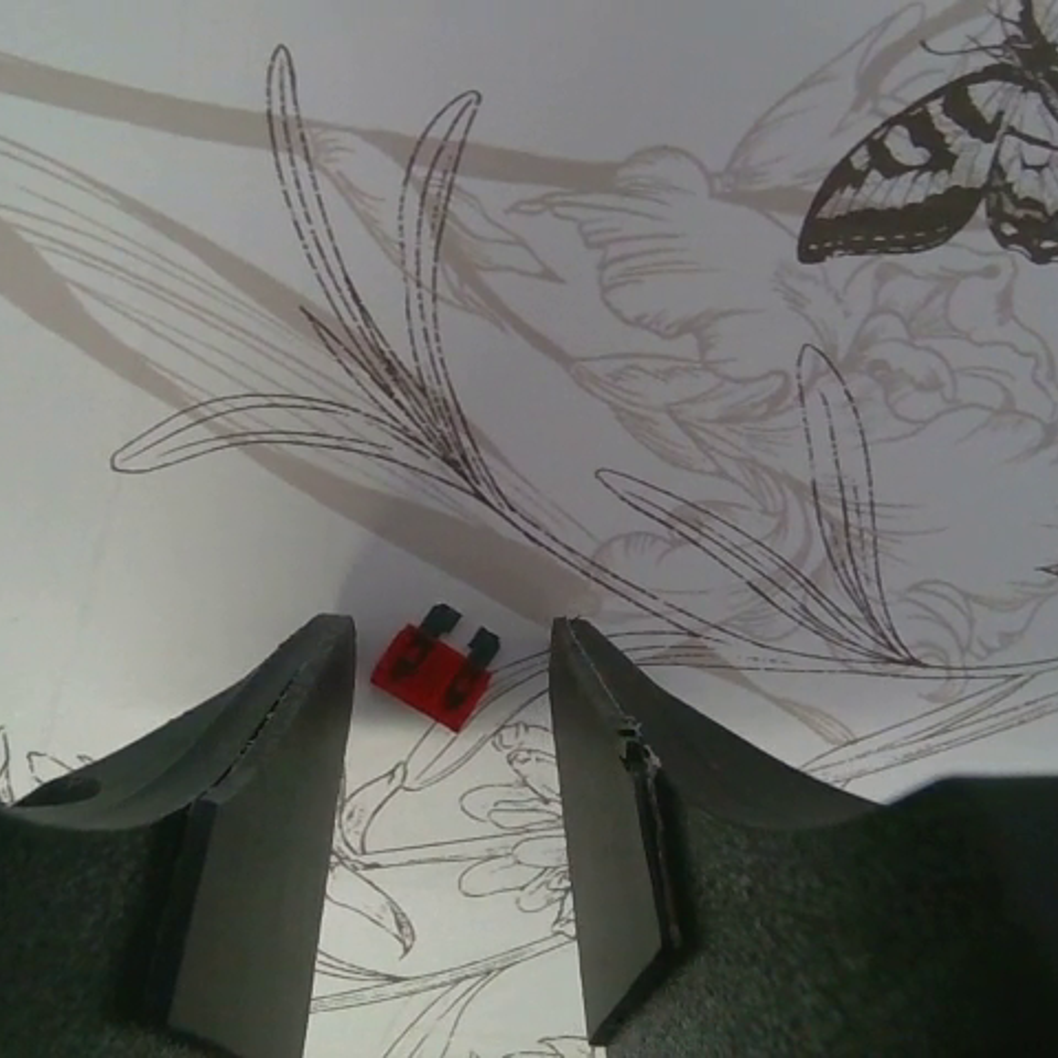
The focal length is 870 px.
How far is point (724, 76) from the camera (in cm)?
14.1
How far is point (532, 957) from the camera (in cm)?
16.8
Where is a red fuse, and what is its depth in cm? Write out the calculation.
Location: (422, 671)
Endpoints: (397, 637), (485, 688)
Size in pixels = sqrt((485 - 397)^2 + (688 - 637)^2) = 102 px
Real size ≈ 1.8 cm
Depth = focal length * real size / size in pixels = 870 * 1.8 / 102 = 15.4 cm
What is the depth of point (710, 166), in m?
0.143
